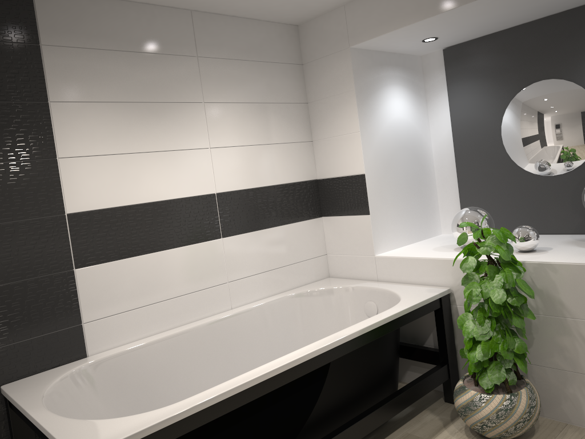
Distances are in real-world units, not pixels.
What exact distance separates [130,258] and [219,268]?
22.8 inches

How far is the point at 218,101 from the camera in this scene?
3.17m

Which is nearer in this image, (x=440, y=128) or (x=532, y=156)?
(x=532, y=156)

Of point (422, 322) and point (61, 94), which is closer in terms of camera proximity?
point (61, 94)

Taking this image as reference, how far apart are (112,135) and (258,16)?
1315 millimetres

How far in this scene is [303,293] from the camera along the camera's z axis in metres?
3.41

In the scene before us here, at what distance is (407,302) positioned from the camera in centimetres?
281

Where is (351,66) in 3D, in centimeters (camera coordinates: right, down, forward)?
(39, -90, 335)

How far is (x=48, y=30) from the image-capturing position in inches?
98.9

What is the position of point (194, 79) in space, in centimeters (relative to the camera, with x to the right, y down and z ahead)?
(-59, -75, 306)

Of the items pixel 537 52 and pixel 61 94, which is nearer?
pixel 61 94

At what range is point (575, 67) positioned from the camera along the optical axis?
123 inches

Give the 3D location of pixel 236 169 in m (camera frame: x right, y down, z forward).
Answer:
(-0.36, -0.21, 3.24)

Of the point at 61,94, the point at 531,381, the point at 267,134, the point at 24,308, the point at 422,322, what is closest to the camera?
the point at 24,308

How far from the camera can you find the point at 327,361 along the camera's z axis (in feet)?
7.57

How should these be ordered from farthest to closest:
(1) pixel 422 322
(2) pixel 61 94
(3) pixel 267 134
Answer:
(3) pixel 267 134
(1) pixel 422 322
(2) pixel 61 94

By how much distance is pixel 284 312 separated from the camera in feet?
10.9

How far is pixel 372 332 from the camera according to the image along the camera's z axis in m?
2.53

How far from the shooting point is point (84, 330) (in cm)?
256

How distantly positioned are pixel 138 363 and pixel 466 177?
2.57 meters

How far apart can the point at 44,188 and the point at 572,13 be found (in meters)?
3.17

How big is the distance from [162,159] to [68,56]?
71 centimetres

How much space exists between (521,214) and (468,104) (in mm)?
866
